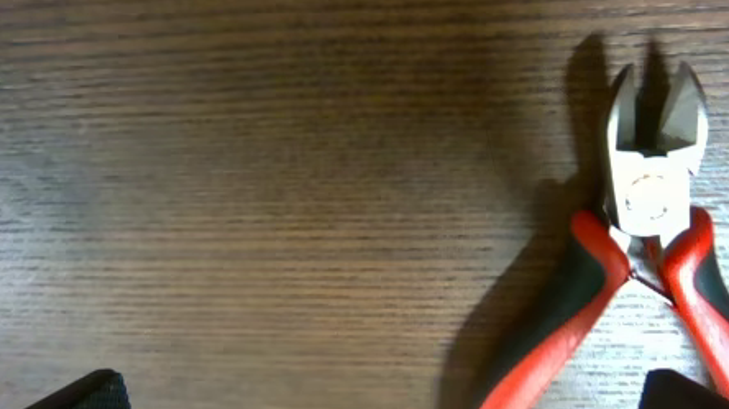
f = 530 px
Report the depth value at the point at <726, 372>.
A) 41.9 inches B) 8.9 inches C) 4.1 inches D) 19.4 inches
C
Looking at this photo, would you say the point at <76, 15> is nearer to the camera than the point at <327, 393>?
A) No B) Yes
B
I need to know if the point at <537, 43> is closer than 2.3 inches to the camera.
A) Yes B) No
B
